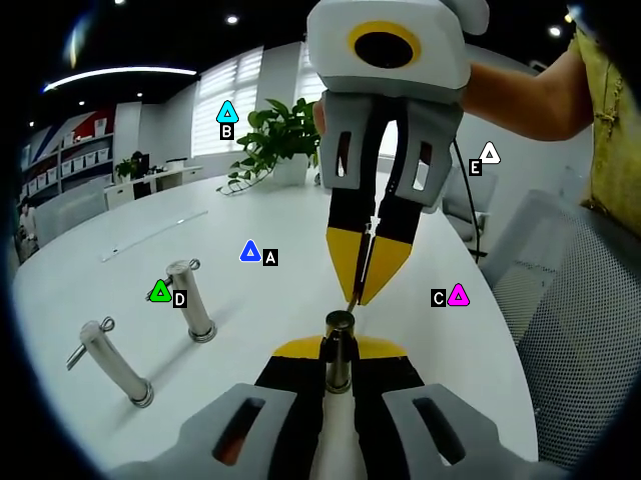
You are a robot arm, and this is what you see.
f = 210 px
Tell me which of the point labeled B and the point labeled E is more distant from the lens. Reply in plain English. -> It's the point labeled B.
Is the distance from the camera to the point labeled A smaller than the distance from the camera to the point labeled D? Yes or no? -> no
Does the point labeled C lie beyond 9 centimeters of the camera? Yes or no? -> yes
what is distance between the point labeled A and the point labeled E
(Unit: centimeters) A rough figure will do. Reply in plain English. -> My estimate is 242 centimeters.
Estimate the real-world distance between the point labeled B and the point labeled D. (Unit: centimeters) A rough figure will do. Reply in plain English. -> 369 centimeters
